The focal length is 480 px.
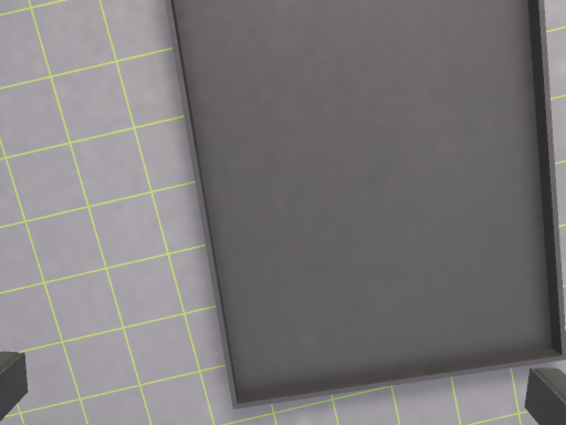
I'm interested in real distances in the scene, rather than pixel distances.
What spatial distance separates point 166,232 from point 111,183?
3.8cm

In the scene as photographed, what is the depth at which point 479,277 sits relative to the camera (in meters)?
0.255

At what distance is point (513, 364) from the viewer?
0.252 meters

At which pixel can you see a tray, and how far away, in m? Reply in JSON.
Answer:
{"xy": [373, 188], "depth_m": 0.247}

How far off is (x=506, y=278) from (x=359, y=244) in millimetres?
82

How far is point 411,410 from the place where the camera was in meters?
0.267

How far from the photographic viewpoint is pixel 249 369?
25.7cm

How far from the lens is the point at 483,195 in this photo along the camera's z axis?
0.817 feet

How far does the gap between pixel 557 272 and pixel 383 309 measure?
9.1 cm

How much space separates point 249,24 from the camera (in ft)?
0.769

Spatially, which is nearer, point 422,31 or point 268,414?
point 422,31

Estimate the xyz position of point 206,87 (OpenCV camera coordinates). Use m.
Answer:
(-0.038, -0.062, 0.238)

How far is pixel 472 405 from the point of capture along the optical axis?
267 millimetres

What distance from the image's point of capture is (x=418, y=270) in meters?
0.253

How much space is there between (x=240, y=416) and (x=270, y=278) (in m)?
0.081

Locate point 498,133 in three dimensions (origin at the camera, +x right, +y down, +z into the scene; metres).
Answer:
(0.110, -0.040, 0.245)

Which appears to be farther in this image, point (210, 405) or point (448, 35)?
point (210, 405)
